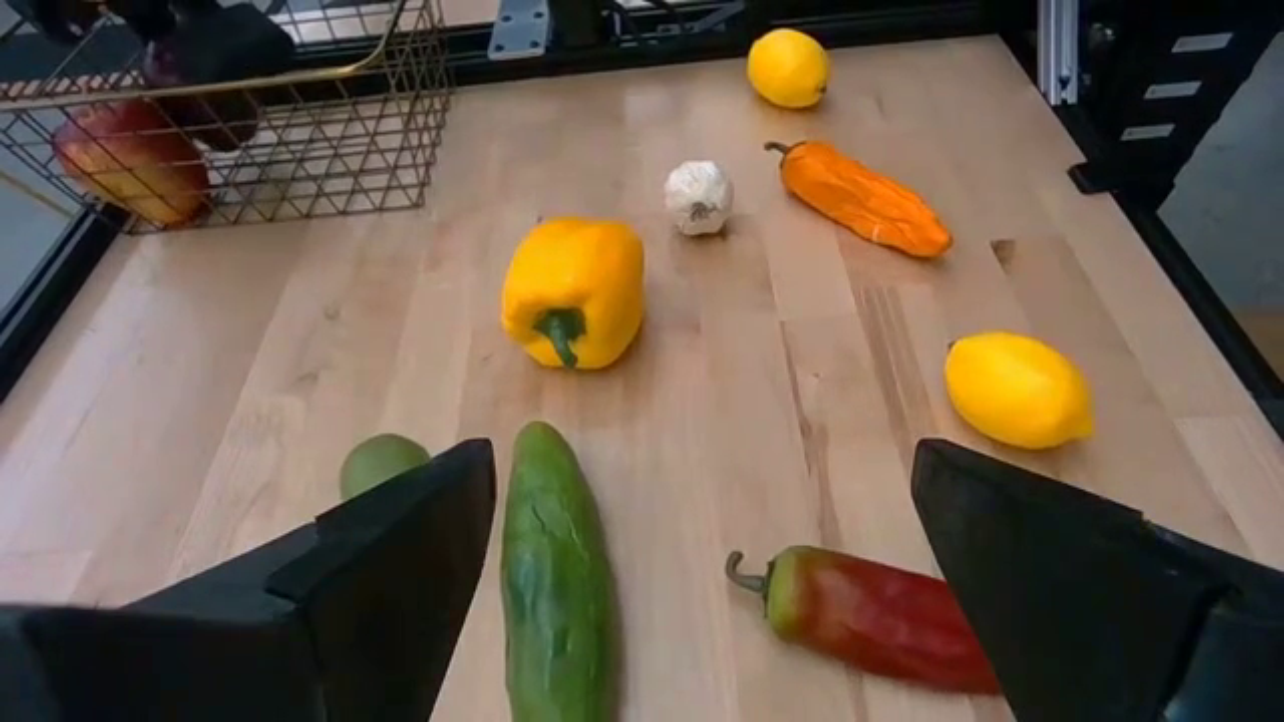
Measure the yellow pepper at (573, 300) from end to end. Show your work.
Real span ≈ 8.1 cm
Opposite edges: (573, 217), (573, 368)
Span in pixels = 368 - 217 = 151 px
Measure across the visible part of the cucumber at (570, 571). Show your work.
Real span ≈ 4.6 cm
Opposite edges: (502, 571), (610, 571)
Span in pixels = 610 - 502 = 108 px
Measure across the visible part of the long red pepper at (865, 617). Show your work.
Real span ≈ 4.0 cm
Opposite edges: (853, 664), (879, 565)
Span in pixels = √((879 - 853)² + (664 - 565)²) = 102 px
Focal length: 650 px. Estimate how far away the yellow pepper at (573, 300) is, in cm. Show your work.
Depth = focal length × real span / span in pixels = 650 × 8.1 / 151 = 34.9 cm
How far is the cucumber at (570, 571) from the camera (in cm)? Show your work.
Depth = focal length × real span / span in pixels = 650 × 4.6 / 108 = 27.7 cm
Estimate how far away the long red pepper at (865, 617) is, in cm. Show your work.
Depth = focal length × real span / span in pixels = 650 × 4.0 / 102 = 25.5 cm
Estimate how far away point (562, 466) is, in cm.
30.8
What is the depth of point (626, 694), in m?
0.27
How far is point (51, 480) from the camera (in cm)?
36.7
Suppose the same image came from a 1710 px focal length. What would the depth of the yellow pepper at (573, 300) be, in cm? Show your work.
Depth = focal length × real span / span in pixels = 1710 × 8.1 / 151 = 91.7 cm
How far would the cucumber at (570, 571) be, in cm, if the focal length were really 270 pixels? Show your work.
Depth = focal length × real span / span in pixels = 270 × 4.6 / 108 = 11.5 cm
